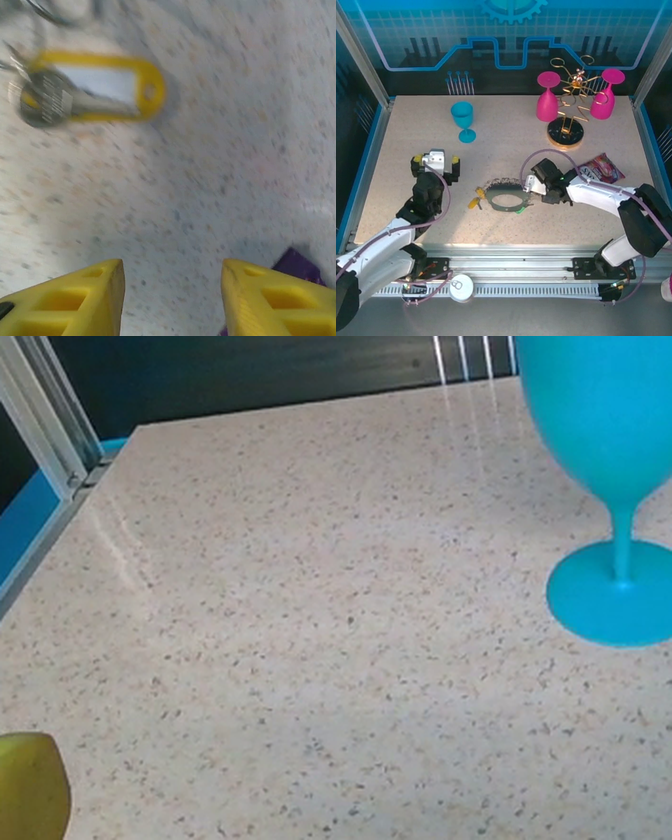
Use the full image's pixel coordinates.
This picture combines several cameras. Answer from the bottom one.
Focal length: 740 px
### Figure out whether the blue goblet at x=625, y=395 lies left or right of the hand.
Confirmed: right.

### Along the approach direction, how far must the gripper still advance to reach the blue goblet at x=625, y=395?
0.182 m.

